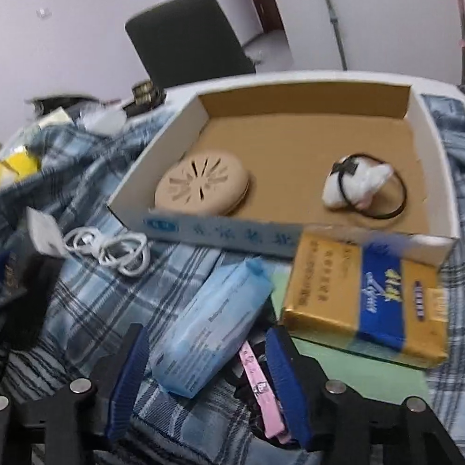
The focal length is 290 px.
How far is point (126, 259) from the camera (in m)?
0.203
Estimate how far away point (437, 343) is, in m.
0.094
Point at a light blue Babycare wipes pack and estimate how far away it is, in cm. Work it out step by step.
Pixel: (216, 321)
Edges: (164, 389), (263, 262)
Span in the image = √((263 - 164)² + (389 - 262)²) = 161 px
Real span ≈ 8.1 cm
Depth = focal length · real span / span in the image = 290 · 8.1 / 161 = 14.6 cm
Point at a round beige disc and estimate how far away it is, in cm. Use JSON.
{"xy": [208, 181], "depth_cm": 22.9}
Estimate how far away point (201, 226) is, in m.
0.186
